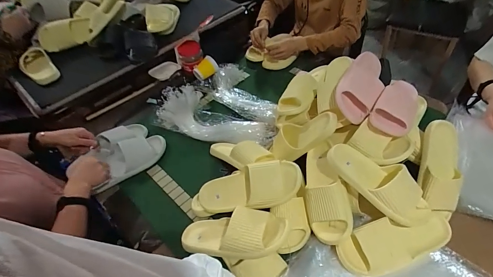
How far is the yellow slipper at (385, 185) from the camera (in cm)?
64.3
